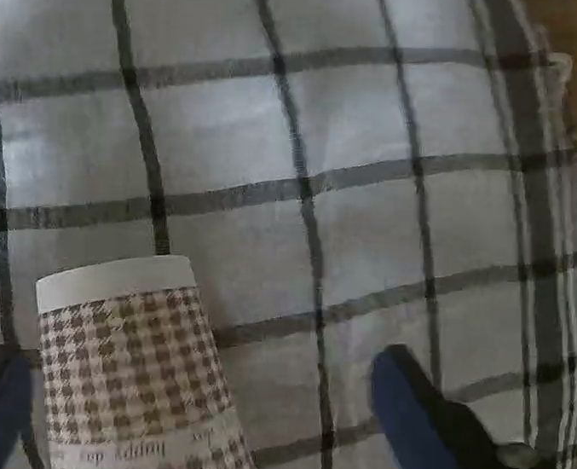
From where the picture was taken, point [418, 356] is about 226 millimeters away.
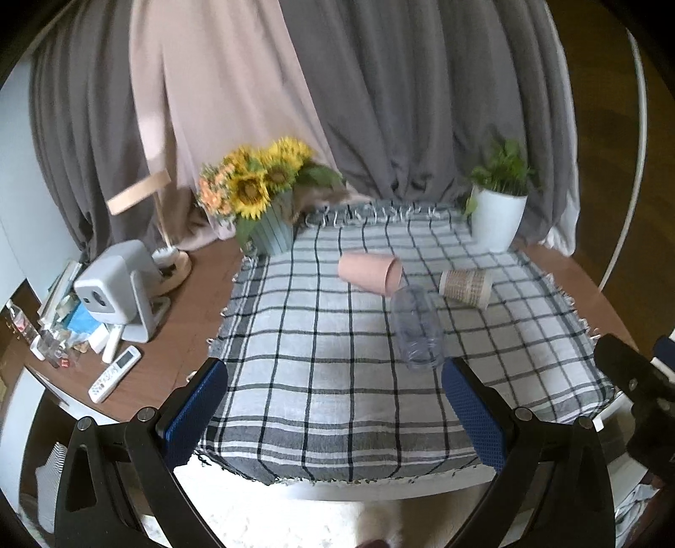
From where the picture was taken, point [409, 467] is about 263 millimeters away.
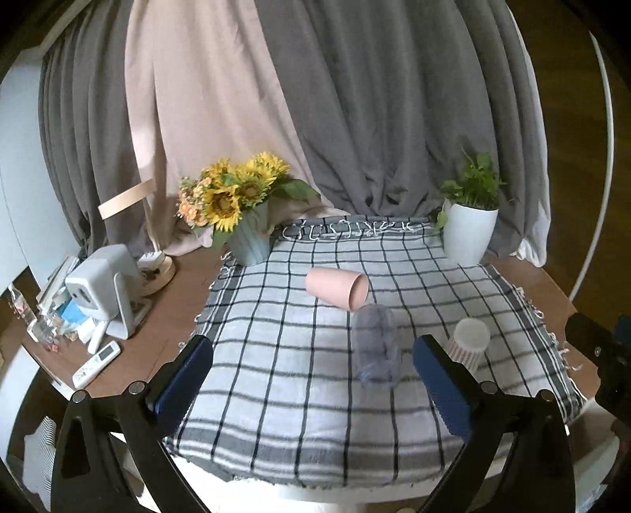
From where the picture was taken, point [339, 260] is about 596 millimeters away.
